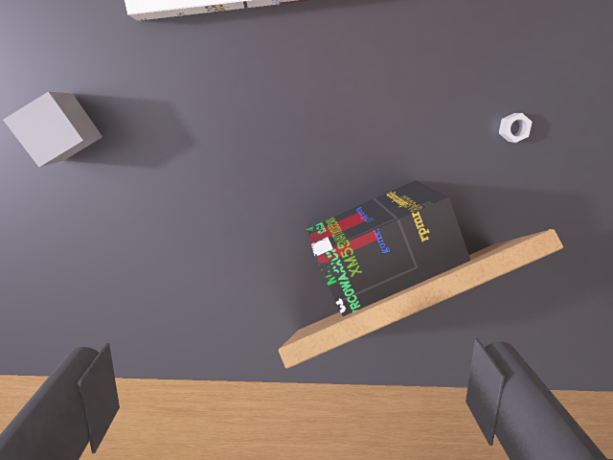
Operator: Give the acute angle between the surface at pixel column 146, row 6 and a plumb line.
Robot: 88 degrees
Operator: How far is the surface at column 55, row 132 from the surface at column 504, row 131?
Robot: 21.4 centimetres
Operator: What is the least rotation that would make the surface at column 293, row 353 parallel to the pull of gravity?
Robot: 65 degrees
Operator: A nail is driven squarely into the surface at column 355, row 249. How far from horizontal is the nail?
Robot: 90 degrees
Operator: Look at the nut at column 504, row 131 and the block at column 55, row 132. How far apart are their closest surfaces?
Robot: 20.2 centimetres
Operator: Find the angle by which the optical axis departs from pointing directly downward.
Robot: 17 degrees
